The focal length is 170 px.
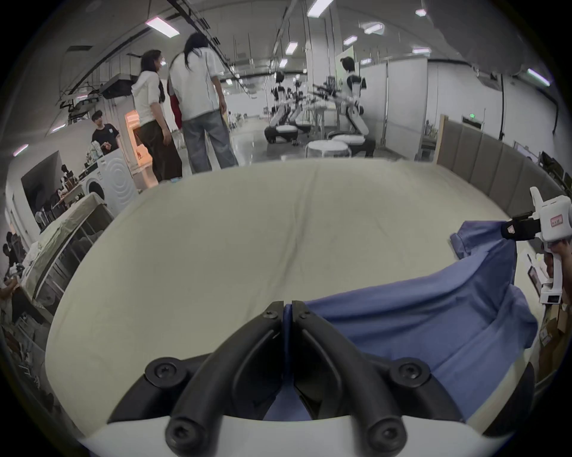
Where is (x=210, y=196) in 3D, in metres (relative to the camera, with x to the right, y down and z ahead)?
(-0.278, -0.120, 0.572)

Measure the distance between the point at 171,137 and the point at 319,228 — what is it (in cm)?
143.8

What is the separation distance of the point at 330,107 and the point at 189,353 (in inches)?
154.64

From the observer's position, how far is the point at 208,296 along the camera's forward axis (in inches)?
10.36

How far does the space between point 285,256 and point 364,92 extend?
166.11 inches

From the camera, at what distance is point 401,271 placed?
10.76 inches

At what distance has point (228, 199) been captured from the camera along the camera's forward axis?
1.757 feet

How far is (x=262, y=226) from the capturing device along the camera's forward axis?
409 mm

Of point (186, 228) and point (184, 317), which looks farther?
point (186, 228)

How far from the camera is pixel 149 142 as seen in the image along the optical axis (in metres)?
0.984

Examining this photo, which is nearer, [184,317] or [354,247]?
[184,317]

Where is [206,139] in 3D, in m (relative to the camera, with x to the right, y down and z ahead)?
(-0.735, -0.825, 1.314)

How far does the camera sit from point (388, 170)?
0.695 m

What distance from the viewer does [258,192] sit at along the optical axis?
555 mm

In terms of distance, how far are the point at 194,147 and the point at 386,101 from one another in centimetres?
327.5

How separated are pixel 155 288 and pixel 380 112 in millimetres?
3882

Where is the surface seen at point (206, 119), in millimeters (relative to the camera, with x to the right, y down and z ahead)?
(-668, -922, 1130)

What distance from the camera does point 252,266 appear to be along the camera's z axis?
31.3 cm

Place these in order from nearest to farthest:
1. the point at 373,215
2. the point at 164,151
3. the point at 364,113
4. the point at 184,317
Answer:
the point at 184,317, the point at 373,215, the point at 164,151, the point at 364,113

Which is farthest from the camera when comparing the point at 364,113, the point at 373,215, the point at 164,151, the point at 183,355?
the point at 364,113

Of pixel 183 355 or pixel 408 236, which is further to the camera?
pixel 408 236

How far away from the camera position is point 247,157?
270.6 cm

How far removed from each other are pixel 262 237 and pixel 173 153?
139.2 cm
